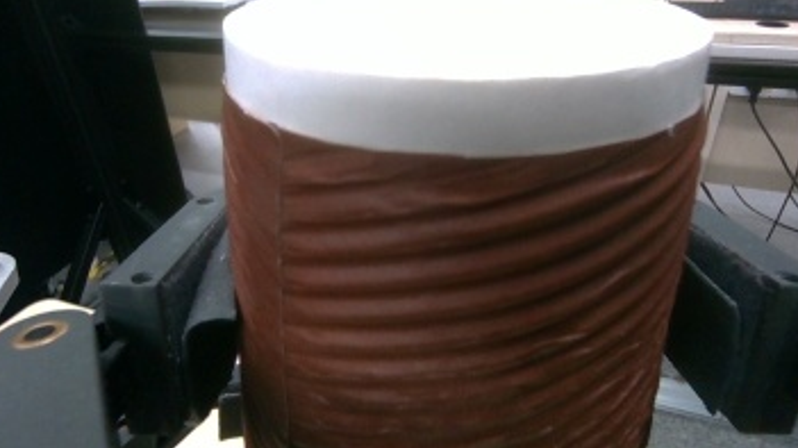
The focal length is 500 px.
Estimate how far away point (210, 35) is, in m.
1.082
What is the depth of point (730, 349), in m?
0.070
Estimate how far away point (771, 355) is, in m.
0.068
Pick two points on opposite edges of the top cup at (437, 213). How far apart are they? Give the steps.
True size ≈ 6.0 cm
Edges: (230, 213), (690, 213)
Size in pixels = 690 - 230 = 460 px
